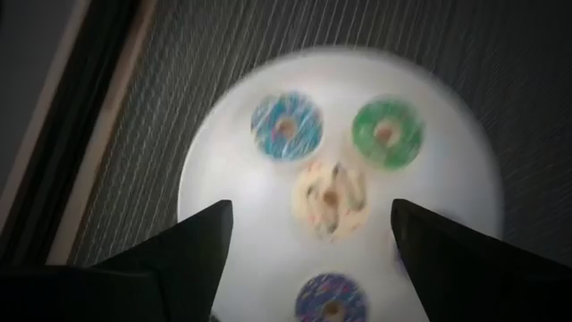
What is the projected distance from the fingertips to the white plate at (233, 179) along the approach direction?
Something like 7.6 cm.
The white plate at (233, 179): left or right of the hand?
left
